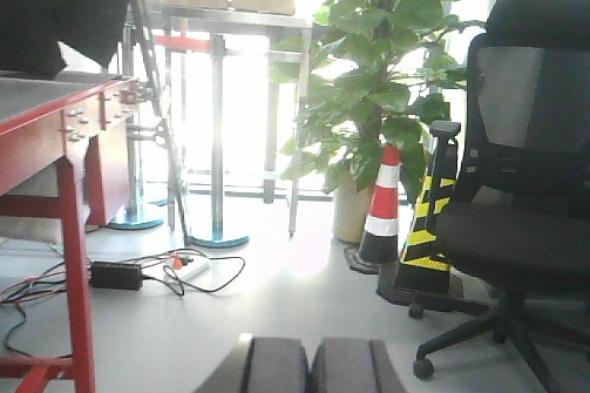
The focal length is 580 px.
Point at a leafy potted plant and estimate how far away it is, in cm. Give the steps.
Position in the image: (380, 65)
Edge pixels: (310, 75), (449, 107)
Apparent size = sqrt((449 - 310)**2 + (107 - 75)**2) = 143 px
Real size ~ 59.9 cm
Distance from the camera = focal length * real size / apparent size = 580 * 59.9 / 143 = 243.0 cm
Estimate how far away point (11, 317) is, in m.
1.845
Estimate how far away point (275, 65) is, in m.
2.513
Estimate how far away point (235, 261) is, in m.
2.367
